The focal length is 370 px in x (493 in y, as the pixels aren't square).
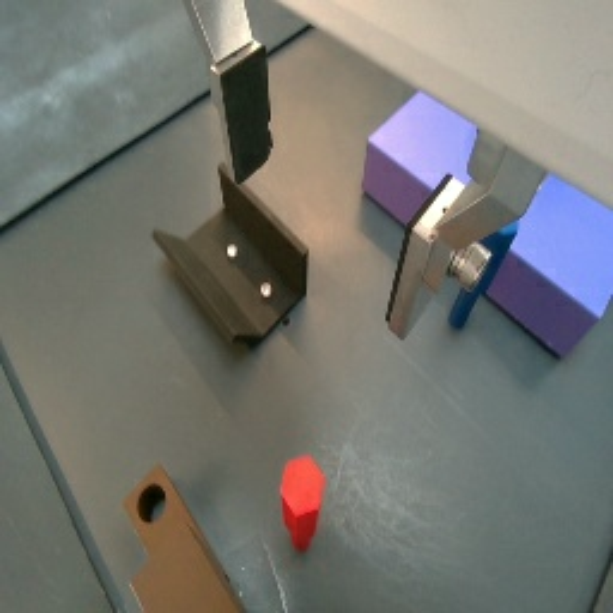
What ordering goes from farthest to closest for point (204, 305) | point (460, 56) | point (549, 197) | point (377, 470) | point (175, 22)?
point (175, 22), point (549, 197), point (204, 305), point (377, 470), point (460, 56)

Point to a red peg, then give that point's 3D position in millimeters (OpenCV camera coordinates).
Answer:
(300,499), at (0, 72, 184)

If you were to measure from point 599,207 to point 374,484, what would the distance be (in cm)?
27.9

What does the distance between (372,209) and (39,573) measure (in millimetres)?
364

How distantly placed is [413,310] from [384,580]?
0.198 m

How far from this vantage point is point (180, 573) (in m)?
0.170

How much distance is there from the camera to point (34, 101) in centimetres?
40.3

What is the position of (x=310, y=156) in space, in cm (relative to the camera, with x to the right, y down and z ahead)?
(1.2, -13.4, 44.5)

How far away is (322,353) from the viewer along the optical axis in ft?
1.095

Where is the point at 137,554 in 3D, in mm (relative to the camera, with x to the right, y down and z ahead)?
(-116, 133, 264)

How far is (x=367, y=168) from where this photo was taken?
15.58 inches

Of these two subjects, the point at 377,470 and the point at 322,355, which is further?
the point at 322,355

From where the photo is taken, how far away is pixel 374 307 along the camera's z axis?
35.4cm

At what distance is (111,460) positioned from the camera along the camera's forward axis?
0.292 metres

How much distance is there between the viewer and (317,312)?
0.352 metres

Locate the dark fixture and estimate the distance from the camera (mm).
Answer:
(235, 269), 364 mm

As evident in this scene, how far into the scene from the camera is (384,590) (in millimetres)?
255

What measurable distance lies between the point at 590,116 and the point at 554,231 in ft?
1.061
